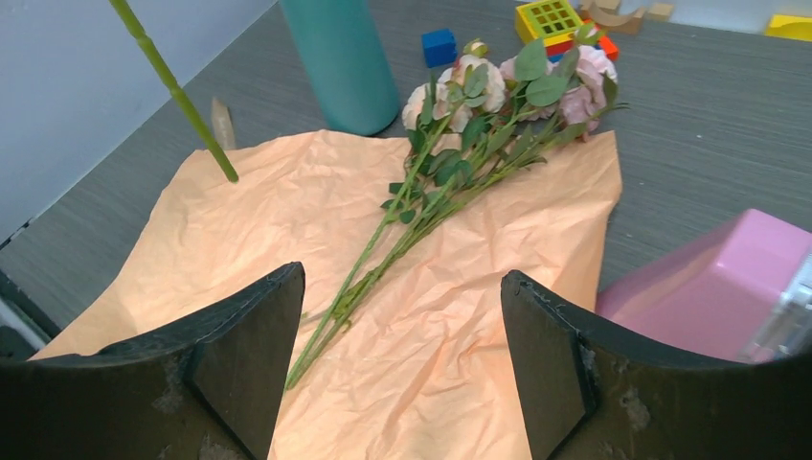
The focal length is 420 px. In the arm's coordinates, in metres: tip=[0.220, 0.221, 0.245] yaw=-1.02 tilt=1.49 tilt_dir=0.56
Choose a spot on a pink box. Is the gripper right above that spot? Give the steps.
Pink box: at (694, 301)
Spot straight below the gripper: (464, 409)
Offset right in the image ≈ 0.119 m
Offset up in the image ≈ 0.007 m
Image right, in the arm's axes = (cos(yaw), sin(yaw)) = (cos(-1.02), sin(-1.02)) = (0.523, -0.852)
Image up, in the arm's axes = (-sin(yaw), cos(yaw)) = (0.852, 0.523)
Move = offset right × image right + offset up × image up = 0.119 × (0.523, -0.852) + 0.007 × (0.852, 0.523) = (0.068, -0.098) m
New position = tip + move = (0.220, 0.221) + (0.068, -0.098) = (0.288, 0.123) m
Length of the move = √(0.068² + (-0.098)²) = 0.119 m
Lined up (within 0.02 m)? 0.119 ≥ 0.02, so no
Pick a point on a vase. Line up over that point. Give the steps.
Vase: at (330, 26)
Spot straight below the gripper: (464, 409)
Offset right in the image ≈ -0.089 m
Offset up in the image ≈ 0.323 m
Image right, in the arm's axes = (cos(yaw), sin(yaw)) = (cos(-1.02), sin(-1.02)) = (0.523, -0.852)
Image up, in the arm's axes = (-sin(yaw), cos(yaw)) = (0.852, 0.523)
Move = offset right × image right + offset up × image up = -0.089 × (0.523, -0.852) + 0.323 × (0.852, 0.523) = (0.229, 0.245) m
New position = tip + move = (0.220, 0.221) + (0.229, 0.245) = (0.449, 0.466) m
Length of the move = √(0.229² + 0.245²) = 0.335 m
Lined up to begin with (within 0.02 m)? 0.335 ≥ 0.02, so no
